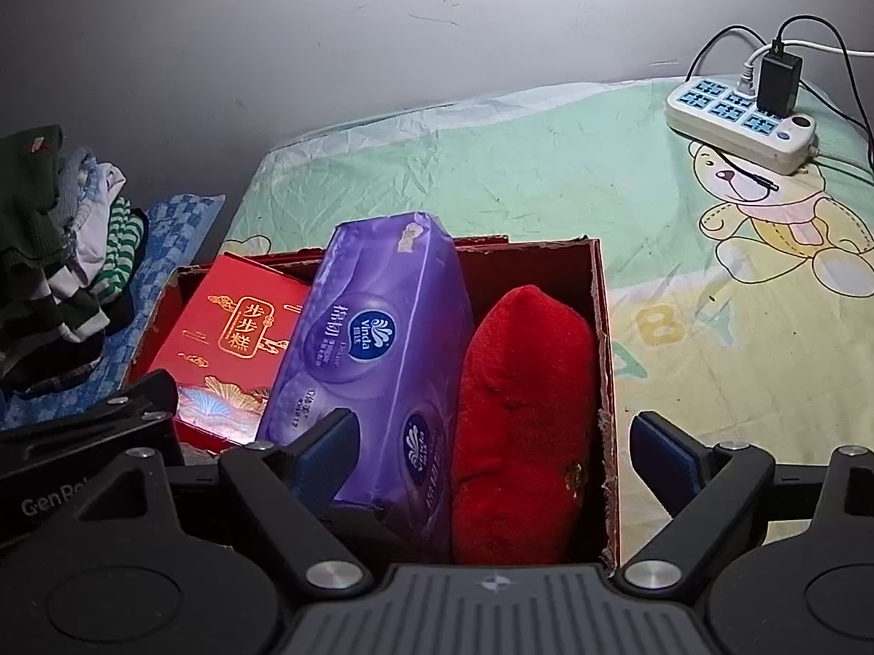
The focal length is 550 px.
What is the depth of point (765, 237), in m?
0.447
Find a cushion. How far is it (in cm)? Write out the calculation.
Location: (522, 416)
Edge pixels: (458, 420), (591, 435)
Apparent size = √((591 − 458)² + (435 − 420)²) = 134 px
True size ≈ 6.0 cm
Distance = focal length × true size / apparent size = 550 × 6.0 / 134 = 24.6 cm
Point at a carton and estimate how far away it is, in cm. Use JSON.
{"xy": [228, 344], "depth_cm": 26.0}
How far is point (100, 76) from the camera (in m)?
0.564
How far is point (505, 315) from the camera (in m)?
0.250
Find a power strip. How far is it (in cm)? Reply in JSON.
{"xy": [740, 124], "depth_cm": 51.0}
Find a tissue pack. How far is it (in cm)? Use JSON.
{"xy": [380, 335], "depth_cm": 21.3}
